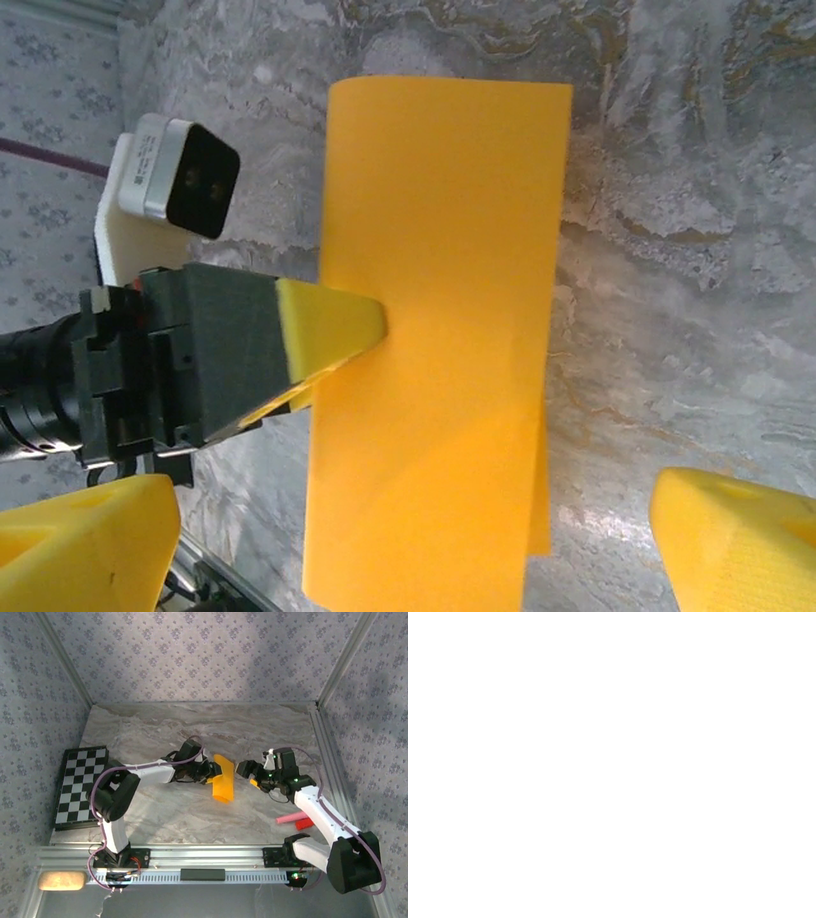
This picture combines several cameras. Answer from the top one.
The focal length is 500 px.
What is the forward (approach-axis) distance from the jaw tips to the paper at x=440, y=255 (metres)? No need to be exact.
About 0.10 m.
